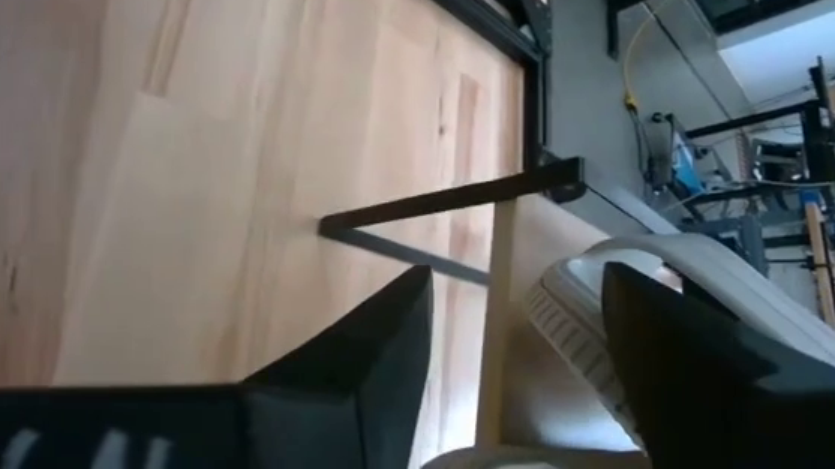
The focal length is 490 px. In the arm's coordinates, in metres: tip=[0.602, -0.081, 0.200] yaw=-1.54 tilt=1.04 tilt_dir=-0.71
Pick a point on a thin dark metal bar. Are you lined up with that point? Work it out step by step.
Thin dark metal bar: pixel (561, 174)
Where the gripper would land if lowered vertically: (187, 326)
Error right in the image ≈ 0.071 m
Error up in the image ≈ 0.056 m
Image right, in the arm's axes = (cos(yaw), sin(yaw)) = (cos(-1.54), sin(-1.54)) = (0.031, -1.000)
Image up, in the arm's axes = (-sin(yaw), cos(yaw)) = (1.000, 0.031)
Move = error right × image right + error up × image up = 0.071 × (0.031, -1.000) + 0.056 × (1.000, 0.031) = (0.058, -0.069) m
Target = tip + move = (0.602, -0.081) + (0.058, -0.069) = (0.660, -0.150) m
Length of the move = √(0.058² + (-0.069)²) = 0.090 m
Lined up (within 0.02 m)? 0.090 ≥ 0.02, so no
